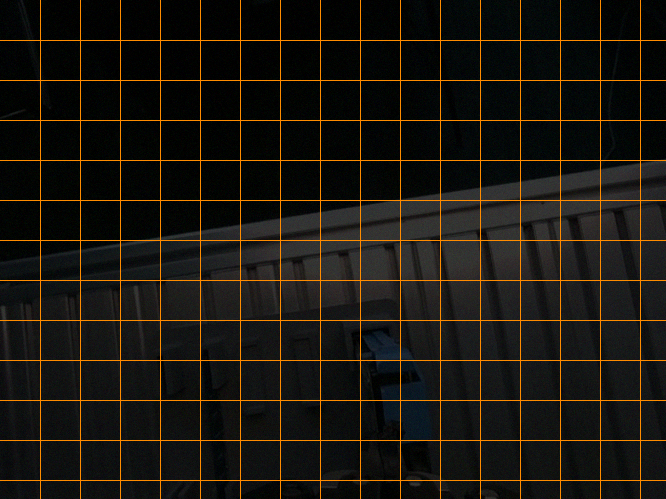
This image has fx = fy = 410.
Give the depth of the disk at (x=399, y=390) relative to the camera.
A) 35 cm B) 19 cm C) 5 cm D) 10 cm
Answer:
B)
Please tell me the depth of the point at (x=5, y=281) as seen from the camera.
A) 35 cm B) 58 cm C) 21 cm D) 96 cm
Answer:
A)
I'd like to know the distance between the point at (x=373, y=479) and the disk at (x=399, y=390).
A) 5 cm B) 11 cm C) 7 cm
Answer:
C)
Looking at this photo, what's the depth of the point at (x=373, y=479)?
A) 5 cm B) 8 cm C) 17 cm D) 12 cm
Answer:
D)
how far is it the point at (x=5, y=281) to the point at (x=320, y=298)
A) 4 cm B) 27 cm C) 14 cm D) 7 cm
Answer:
B)
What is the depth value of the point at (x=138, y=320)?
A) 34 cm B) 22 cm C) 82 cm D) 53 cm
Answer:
A)
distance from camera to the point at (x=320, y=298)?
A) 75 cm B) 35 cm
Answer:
B)
